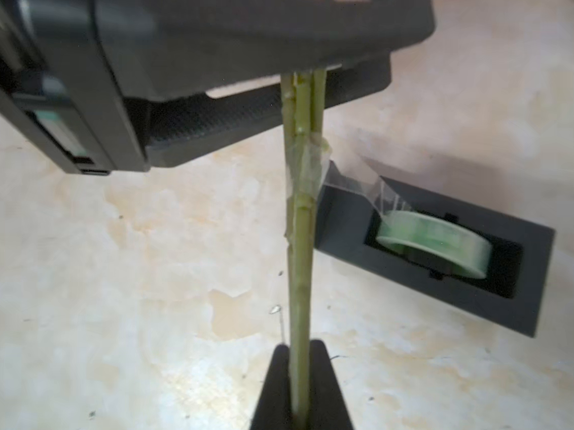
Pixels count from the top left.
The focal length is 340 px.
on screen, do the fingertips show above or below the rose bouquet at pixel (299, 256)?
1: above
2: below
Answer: 2
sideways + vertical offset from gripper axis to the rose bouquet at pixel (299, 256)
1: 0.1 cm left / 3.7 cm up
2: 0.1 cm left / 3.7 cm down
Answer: 1
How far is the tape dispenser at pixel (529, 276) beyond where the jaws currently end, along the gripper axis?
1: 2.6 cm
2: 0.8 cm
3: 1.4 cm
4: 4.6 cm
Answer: 4
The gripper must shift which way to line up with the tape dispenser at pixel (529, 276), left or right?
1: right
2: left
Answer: 1
